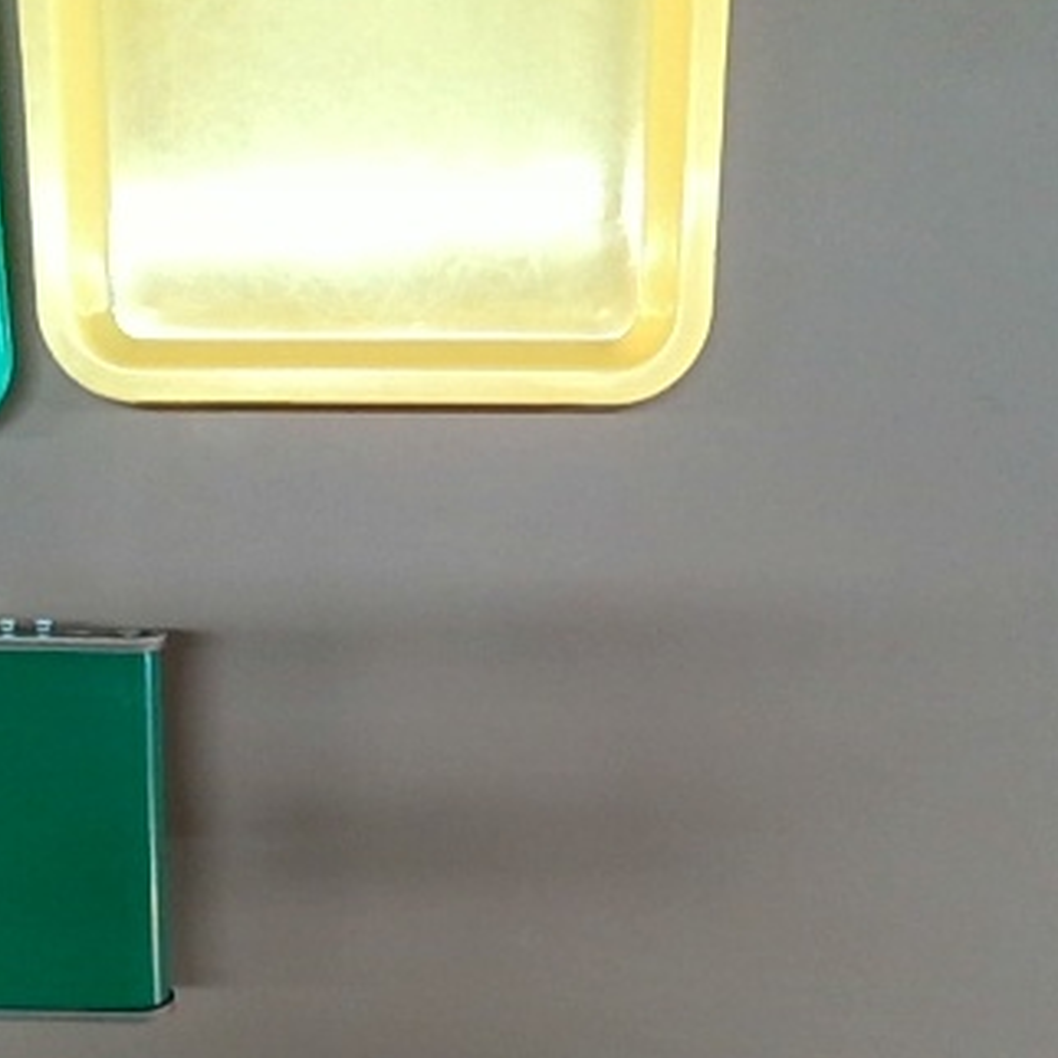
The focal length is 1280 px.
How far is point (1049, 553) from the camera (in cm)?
54.5
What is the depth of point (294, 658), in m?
0.56
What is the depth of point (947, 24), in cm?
49.7
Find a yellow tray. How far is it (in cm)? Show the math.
Pixel: (369, 152)
Opposite edges: (31, 154), (717, 154)
Size in the image = 717 - 31 = 686 px
True size ~ 26.6 cm
Distance = focal length * true size / size in the image = 1280 * 26.6 / 686 = 49.6 cm
